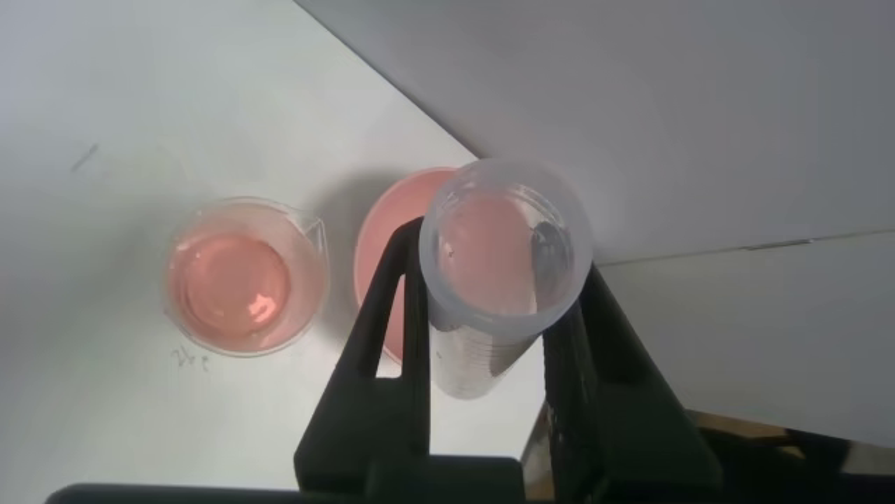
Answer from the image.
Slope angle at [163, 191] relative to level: 0°
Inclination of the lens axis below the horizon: 60°
